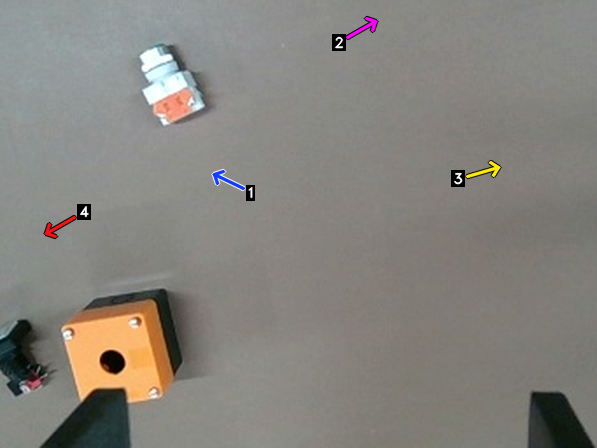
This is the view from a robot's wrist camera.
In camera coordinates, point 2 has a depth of 56.5 cm.
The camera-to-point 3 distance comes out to 58.4 cm.
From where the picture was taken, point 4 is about 64.3 cm away.
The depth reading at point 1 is 61.3 cm.
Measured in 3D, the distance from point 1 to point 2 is 19.5 cm.
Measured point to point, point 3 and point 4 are 41.1 cm apart.
